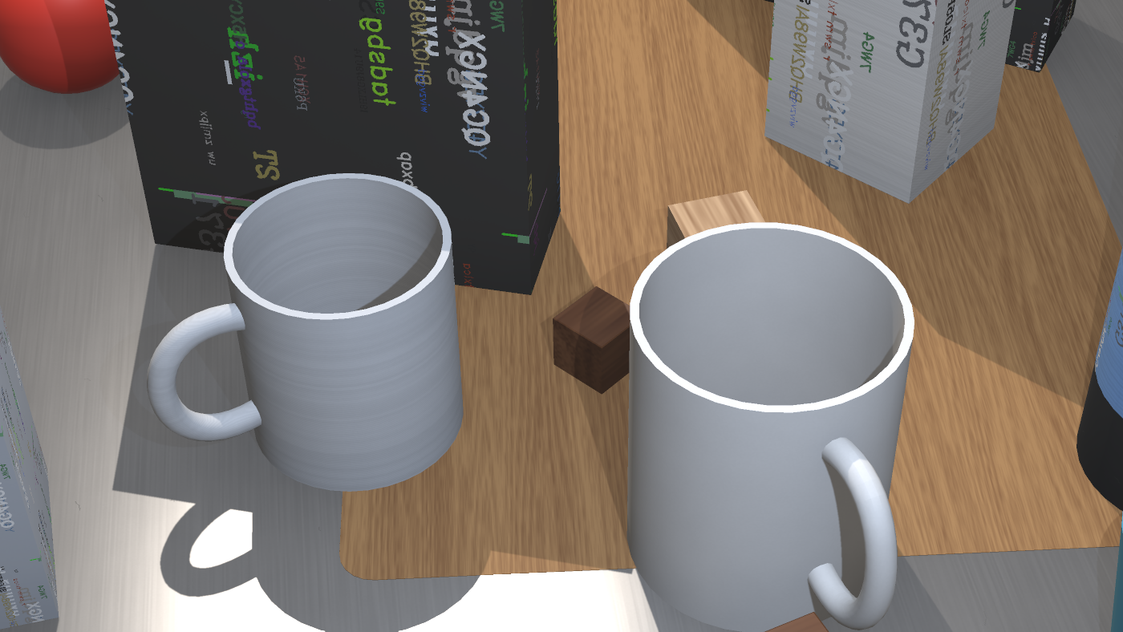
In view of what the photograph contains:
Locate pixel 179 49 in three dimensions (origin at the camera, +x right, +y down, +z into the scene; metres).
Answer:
(-0.146, -0.102, 0.722)

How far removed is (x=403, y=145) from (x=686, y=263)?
0.491 ft

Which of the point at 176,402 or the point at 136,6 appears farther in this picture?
the point at 136,6

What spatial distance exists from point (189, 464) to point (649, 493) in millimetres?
184

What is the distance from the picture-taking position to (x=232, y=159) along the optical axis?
0.753 m

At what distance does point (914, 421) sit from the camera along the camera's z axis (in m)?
0.712

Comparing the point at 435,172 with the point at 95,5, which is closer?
the point at 435,172

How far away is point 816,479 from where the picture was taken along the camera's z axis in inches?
23.24

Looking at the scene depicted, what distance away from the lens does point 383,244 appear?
2.323 ft

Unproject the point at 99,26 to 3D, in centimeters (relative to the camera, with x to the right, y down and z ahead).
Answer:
(-20.6, -12.9, 84.1)

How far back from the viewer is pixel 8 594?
63.4cm

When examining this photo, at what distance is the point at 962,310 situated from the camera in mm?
758

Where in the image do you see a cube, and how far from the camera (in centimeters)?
(593, 339), 71.1 centimeters

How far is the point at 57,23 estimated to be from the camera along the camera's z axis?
83.4 cm

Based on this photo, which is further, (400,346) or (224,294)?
(224,294)

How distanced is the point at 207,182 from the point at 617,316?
17.9 centimetres

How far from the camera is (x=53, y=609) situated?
644 mm

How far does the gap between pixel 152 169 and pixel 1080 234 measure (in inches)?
15.20
